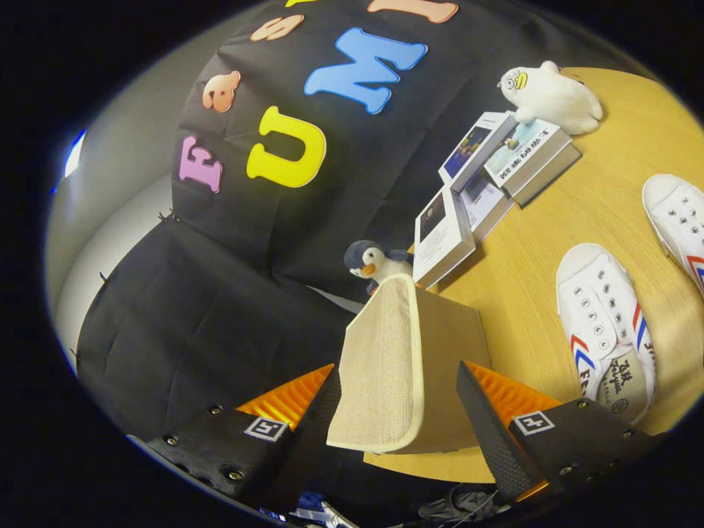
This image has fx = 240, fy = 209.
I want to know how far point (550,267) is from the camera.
9.7 inches
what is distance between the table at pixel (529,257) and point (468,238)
5.1 inches
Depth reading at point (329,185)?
33.7 inches
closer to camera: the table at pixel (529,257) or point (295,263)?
the table at pixel (529,257)
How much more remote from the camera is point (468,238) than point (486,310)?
2.4 inches
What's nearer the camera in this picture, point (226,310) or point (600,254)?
point (600,254)
